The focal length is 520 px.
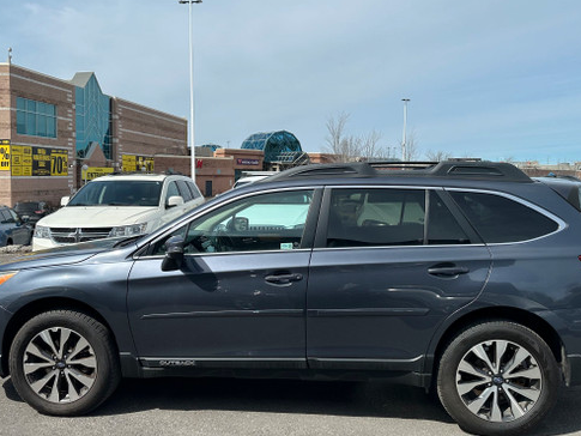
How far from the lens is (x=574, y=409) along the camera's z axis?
13.0ft

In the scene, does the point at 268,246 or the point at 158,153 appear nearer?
the point at 268,246

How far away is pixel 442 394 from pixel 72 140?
44132mm

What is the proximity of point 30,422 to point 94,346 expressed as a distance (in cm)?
68

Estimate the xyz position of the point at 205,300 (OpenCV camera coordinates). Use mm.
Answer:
(-586, 566, 3644)

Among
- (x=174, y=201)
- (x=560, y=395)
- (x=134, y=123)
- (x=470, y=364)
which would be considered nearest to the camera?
(x=470, y=364)

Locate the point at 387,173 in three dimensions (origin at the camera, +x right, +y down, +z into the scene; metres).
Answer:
(0.75, -0.35, 4.01)

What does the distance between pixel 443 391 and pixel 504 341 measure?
524 millimetres

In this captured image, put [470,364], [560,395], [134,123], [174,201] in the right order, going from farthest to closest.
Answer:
[134,123]
[174,201]
[560,395]
[470,364]

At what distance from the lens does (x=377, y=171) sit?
13.3 ft

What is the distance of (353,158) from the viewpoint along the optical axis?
124 ft

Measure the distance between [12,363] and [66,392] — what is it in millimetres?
429

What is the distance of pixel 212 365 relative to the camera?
3.72m

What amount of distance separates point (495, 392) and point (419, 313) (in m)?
0.72

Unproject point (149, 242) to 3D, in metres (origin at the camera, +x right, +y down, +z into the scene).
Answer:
(-1.02, 0.18, 3.81)

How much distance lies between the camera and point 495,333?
11.4 ft

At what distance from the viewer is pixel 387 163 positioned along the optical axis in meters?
4.28

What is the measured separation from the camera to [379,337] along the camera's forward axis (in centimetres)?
357

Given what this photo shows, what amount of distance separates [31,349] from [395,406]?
2.71 metres

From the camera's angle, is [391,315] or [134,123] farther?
[134,123]

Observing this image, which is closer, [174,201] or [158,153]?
[174,201]

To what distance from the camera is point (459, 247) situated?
3.58 meters

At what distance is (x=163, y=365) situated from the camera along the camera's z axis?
3.77 m
